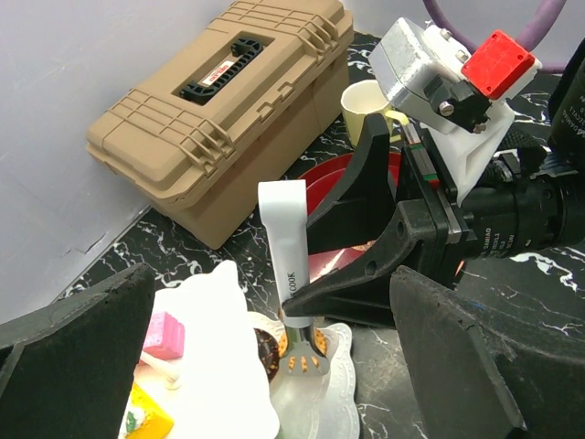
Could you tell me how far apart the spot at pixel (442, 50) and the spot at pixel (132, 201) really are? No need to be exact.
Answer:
about 73 cm
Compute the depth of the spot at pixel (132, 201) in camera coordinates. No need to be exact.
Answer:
about 78 cm
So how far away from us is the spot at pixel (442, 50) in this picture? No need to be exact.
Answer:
about 16 cm
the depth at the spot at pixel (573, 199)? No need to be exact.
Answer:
about 21 cm
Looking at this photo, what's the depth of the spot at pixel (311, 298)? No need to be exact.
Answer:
about 24 cm
